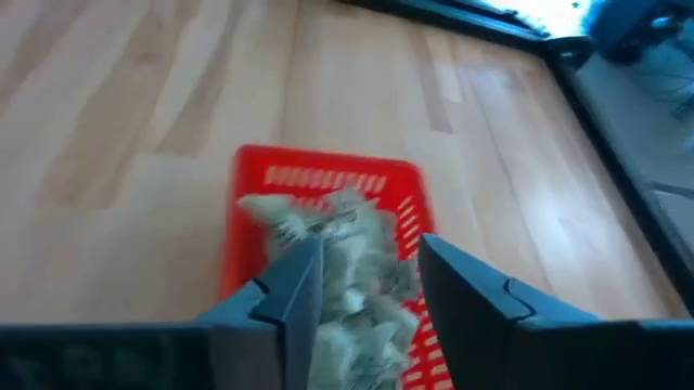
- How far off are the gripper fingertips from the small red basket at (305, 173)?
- 0.11 m
